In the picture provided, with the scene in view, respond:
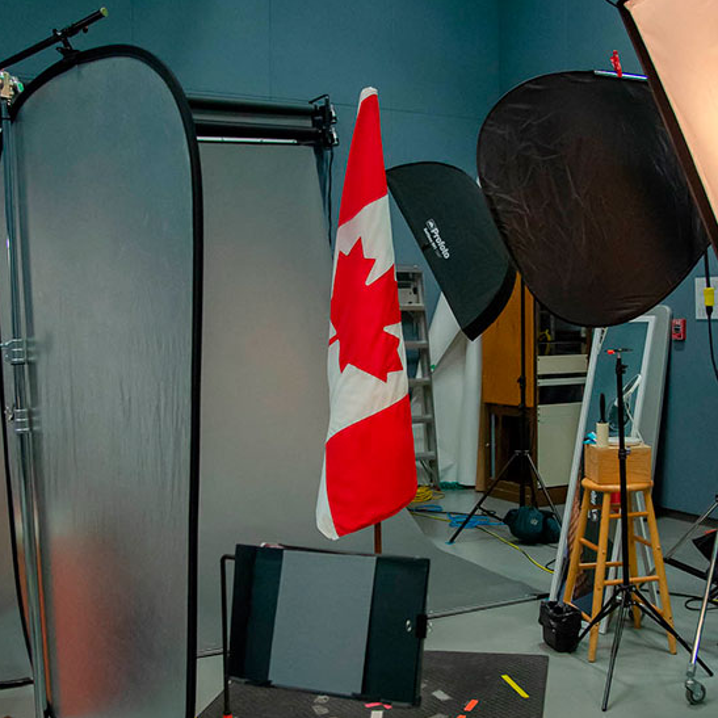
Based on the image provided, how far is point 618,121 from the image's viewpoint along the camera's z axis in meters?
1.72

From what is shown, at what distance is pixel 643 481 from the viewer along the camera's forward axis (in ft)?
10.4

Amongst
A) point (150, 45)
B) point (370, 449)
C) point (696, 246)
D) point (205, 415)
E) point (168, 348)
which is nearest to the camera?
point (168, 348)

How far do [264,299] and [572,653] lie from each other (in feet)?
6.72

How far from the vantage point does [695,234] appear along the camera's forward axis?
1664 millimetres

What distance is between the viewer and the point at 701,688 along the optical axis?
2709 mm

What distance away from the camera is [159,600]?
1.26 meters

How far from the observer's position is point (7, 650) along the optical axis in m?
3.23

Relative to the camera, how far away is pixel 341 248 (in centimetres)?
287

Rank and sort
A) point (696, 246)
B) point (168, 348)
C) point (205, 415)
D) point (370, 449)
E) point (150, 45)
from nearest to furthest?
point (168, 348) → point (696, 246) → point (370, 449) → point (205, 415) → point (150, 45)

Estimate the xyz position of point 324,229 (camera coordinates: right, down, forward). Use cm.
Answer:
(-18, -68, 445)

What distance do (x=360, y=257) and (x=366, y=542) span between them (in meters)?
1.62

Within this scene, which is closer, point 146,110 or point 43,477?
point 146,110

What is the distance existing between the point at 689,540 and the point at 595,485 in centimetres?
184

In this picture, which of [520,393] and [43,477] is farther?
[520,393]

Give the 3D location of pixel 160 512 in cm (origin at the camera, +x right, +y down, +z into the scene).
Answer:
(-28, 21, 124)

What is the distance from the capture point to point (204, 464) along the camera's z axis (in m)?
3.83

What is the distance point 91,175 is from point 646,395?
3.50 meters

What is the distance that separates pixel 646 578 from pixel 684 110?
206cm

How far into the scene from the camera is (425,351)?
5986 mm

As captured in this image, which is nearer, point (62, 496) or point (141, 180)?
point (141, 180)

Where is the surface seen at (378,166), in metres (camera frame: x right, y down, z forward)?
(0.07, -0.64, 2.82)

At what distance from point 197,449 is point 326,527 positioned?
69.6 inches
